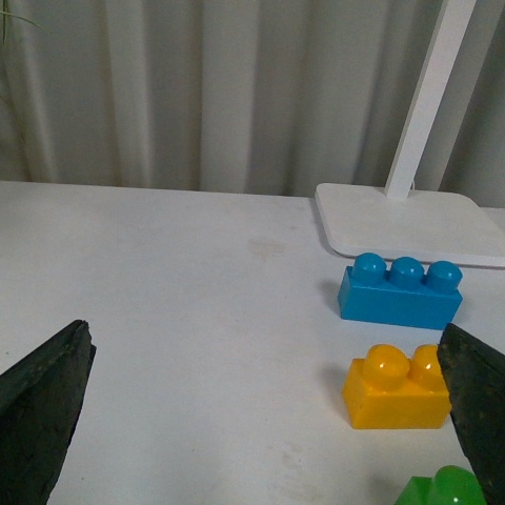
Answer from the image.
A graduated filter darkens the photo progressively toward its top edge. Which of the green brick at [443, 489] or the yellow block at [398, 390] gets darkened more?
1) the green brick
2) the yellow block
2) the yellow block

Does reaching the green brick at [443, 489] with the camera take a longer move than reaching the blue brick at [401, 294]?
1) yes
2) no
2) no

If an ultrasonic sensor beside the lens pinged both, which echo would return last: the green brick at [443, 489] or the blue brick at [401, 294]?
1) the blue brick
2) the green brick
1) the blue brick

Would a line sliding down from the top of the photo reach the green brick at [443, 489] before the yellow block at [398, 390]?
1) yes
2) no
2) no

